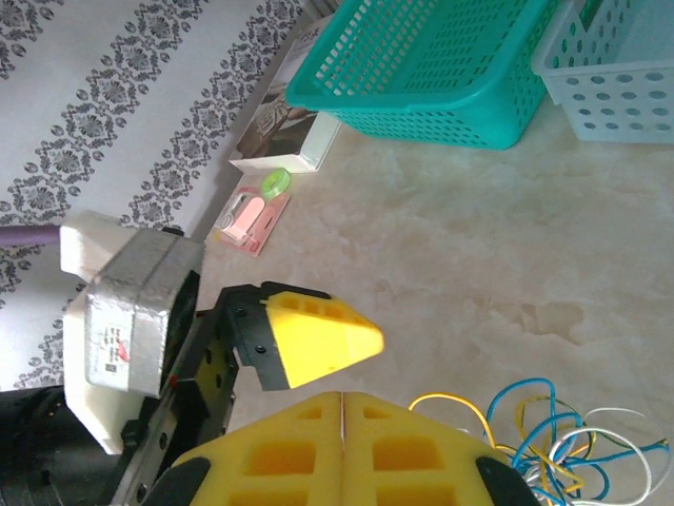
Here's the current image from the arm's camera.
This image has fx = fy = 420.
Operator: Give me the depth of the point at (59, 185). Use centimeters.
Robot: The point at (59, 185) sits 56.3 cm from the camera.
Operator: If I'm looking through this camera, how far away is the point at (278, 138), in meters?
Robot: The point at (278, 138) has a depth from the camera of 0.556 m.
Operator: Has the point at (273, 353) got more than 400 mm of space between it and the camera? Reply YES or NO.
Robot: NO
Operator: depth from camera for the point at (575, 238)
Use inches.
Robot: The point at (575, 238) appears at a camera distance of 11.4 in.
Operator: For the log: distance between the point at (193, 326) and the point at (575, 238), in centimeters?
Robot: The point at (193, 326) and the point at (575, 238) sit about 25.9 cm from each other.
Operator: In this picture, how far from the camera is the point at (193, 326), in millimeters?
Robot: The range from the camera to the point at (193, 326) is 196 mm.
